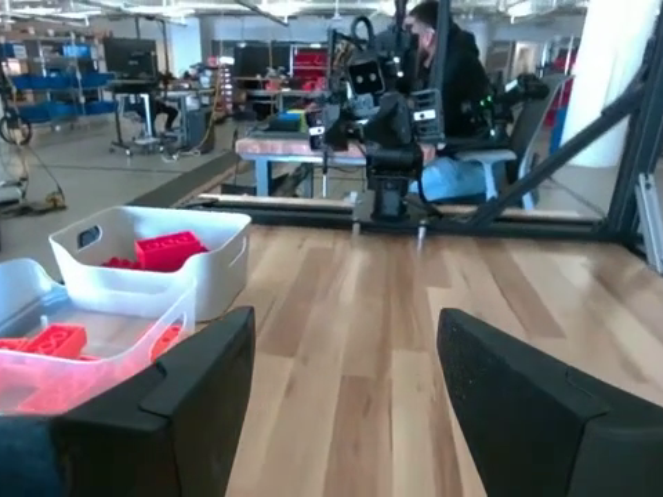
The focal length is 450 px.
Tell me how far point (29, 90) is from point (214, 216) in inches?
184.41

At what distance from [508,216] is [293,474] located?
62.2 centimetres

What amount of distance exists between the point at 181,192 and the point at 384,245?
3759mm

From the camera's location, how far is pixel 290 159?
1805 millimetres

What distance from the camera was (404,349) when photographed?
0.43 m

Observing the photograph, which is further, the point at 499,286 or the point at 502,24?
the point at 502,24

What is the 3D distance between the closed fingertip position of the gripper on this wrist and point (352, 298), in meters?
0.42

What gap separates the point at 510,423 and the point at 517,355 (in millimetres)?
12

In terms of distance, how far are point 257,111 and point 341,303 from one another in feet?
14.28

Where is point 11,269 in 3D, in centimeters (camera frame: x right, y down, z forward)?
(-29.7, 2.0, 40.0)

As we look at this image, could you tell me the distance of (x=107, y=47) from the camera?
13.639ft

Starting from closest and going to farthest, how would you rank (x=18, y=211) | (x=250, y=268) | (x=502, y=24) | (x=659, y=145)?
(x=250, y=268)
(x=659, y=145)
(x=18, y=211)
(x=502, y=24)

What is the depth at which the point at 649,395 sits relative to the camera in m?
0.38

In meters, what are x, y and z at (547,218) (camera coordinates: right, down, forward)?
(0.369, -0.051, 0.777)

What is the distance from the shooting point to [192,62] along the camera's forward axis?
4451mm

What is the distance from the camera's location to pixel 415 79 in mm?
582

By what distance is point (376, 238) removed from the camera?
726 mm

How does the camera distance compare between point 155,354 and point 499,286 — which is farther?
point 499,286

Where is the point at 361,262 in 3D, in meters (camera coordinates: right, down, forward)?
(0.041, 0.020, 0.626)

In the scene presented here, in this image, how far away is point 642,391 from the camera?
381mm

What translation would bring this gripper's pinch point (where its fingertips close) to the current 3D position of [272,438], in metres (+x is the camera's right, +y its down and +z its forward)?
(-0.048, 0.118, 0.211)

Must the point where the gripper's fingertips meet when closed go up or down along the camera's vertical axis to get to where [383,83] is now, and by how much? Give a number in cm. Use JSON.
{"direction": "up", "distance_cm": 23.0}

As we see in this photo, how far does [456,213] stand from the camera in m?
0.80

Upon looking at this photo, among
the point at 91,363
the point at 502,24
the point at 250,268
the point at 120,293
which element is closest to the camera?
the point at 91,363

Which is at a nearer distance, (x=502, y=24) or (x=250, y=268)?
(x=250, y=268)

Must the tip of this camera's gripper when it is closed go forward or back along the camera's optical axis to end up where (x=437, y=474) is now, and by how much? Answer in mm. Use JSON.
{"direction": "forward", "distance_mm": 187}

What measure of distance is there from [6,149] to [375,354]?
5.28 meters
